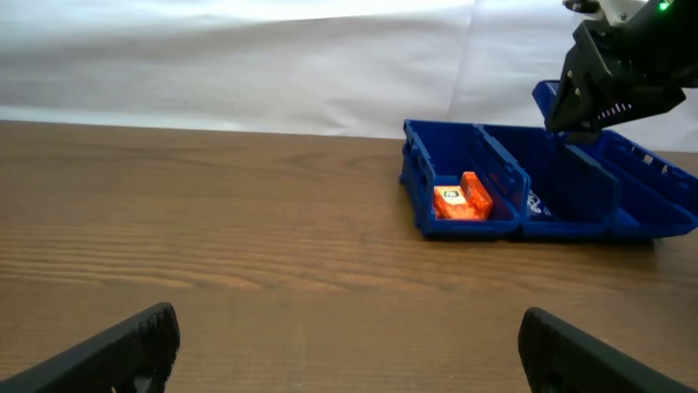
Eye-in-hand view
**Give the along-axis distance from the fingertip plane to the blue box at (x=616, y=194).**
272 millimeters

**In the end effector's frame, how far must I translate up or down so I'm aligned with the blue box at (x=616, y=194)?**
Down 85 millimeters

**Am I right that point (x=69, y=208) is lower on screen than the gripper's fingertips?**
No

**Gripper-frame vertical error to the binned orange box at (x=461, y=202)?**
Down 107 millimeters

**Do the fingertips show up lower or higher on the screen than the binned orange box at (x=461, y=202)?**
Lower

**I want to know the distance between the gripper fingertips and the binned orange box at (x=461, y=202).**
328 millimeters

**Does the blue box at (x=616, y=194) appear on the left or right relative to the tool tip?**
Right

